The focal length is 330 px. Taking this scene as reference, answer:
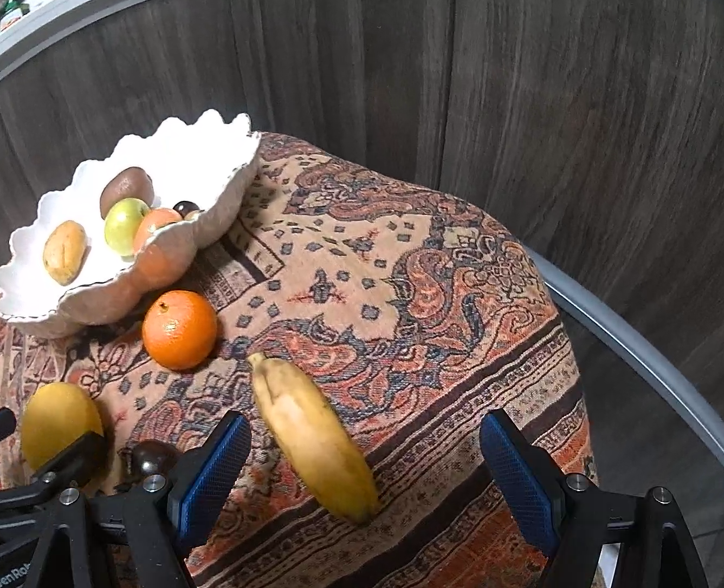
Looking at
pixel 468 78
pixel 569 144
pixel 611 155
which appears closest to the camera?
pixel 611 155

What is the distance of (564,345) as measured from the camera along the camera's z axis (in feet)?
0.583

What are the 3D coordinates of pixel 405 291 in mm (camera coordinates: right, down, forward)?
(27, -2, 207)

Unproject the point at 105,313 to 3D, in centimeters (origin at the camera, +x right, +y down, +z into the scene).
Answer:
(-15.8, 0.8, 16.1)

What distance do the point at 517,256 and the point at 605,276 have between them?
104mm

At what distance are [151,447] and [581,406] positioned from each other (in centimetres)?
23.0

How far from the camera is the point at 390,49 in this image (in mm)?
281

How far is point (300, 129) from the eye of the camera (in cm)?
50.0

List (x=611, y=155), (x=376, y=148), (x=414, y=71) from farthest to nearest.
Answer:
1. (x=376, y=148)
2. (x=414, y=71)
3. (x=611, y=155)

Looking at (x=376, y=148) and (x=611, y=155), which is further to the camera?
(x=376, y=148)

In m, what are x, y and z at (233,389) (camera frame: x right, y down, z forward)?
(-0.070, 0.051, 0.167)

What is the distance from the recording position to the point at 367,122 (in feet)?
1.227

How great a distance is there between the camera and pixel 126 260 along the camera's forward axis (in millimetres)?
240

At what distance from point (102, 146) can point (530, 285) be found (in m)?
0.591

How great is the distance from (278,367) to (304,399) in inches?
0.94

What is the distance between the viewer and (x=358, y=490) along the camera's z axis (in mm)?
113

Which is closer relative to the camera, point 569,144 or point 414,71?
point 569,144

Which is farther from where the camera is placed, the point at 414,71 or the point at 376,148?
the point at 376,148

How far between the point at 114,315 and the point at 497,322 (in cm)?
24.0

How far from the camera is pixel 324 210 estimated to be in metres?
0.268

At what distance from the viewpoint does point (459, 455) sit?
139 millimetres

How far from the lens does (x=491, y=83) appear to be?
0.760 feet

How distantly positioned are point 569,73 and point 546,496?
269mm
